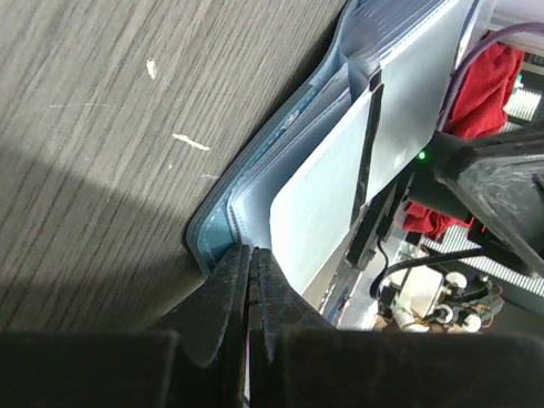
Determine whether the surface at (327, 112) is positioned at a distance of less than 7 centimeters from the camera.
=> no
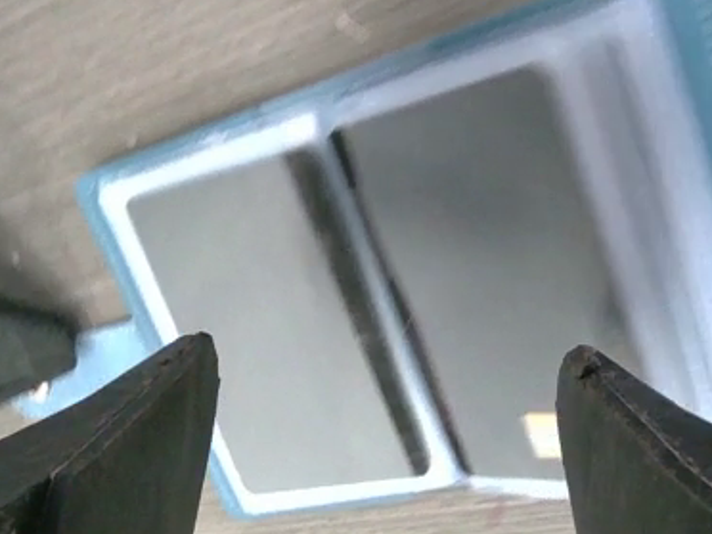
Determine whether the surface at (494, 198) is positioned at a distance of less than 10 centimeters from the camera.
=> no
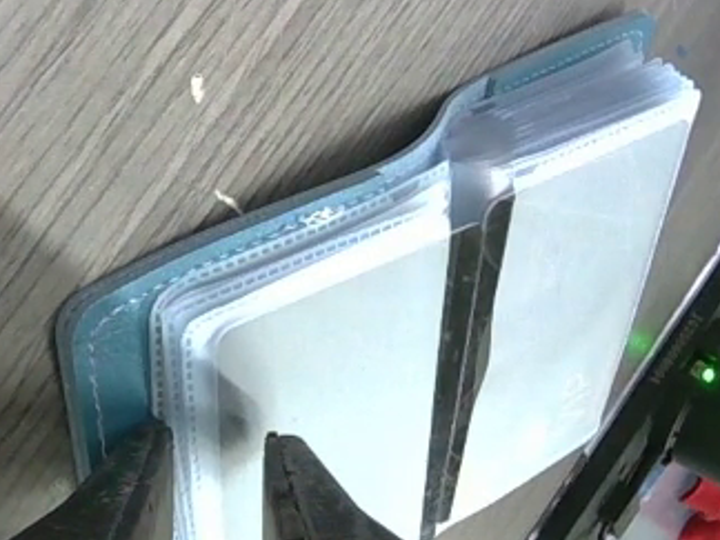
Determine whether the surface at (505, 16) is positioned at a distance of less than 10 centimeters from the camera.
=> no
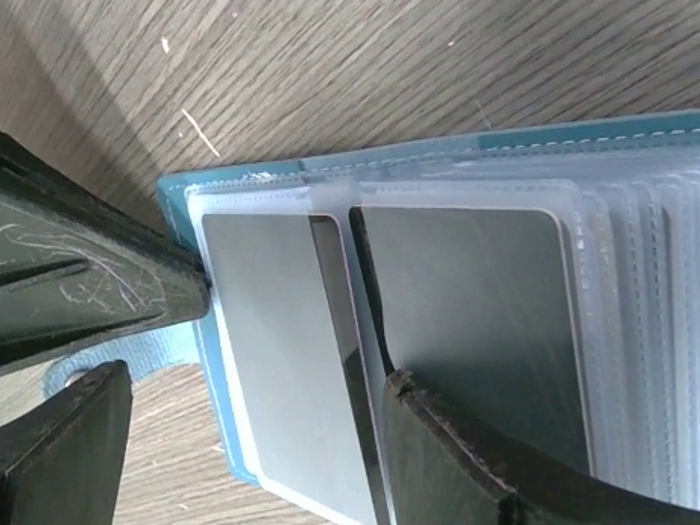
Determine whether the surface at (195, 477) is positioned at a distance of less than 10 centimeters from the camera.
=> no
